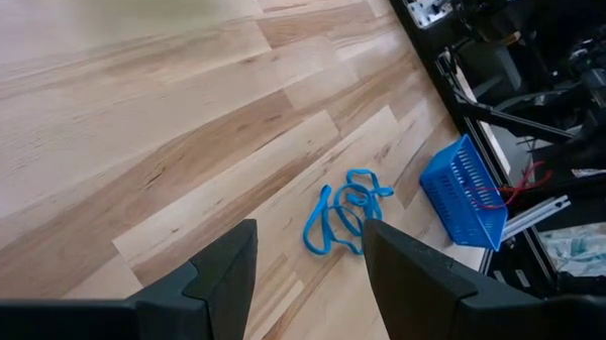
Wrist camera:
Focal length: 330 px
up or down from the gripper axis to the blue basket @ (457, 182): down
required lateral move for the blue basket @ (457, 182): right
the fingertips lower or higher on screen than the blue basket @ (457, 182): lower
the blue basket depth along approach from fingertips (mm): 332
